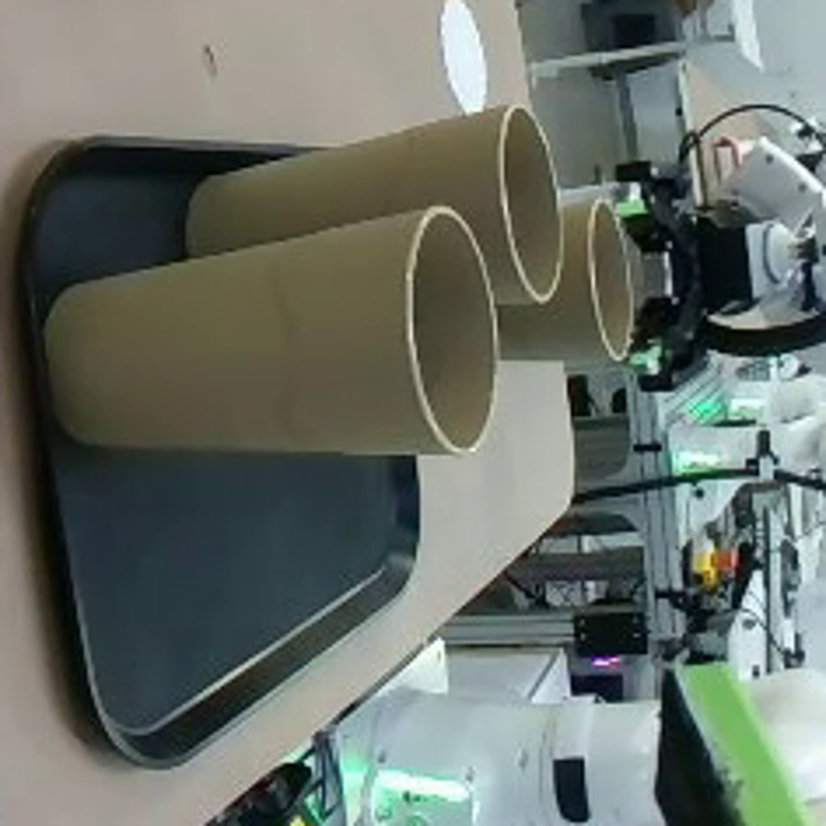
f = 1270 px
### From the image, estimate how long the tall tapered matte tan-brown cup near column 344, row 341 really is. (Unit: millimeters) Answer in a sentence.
Judging from the image, the tall tapered matte tan-brown cup near column 344, row 341 is about 170 mm long.

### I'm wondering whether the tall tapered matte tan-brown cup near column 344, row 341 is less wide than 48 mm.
No.

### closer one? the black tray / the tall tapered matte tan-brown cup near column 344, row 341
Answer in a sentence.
Comparing the black tray and the tall tapered matte tan-brown cup near column 344, row 341, the smaller distance from the camera belongs to the tall tapered matte tan-brown cup.

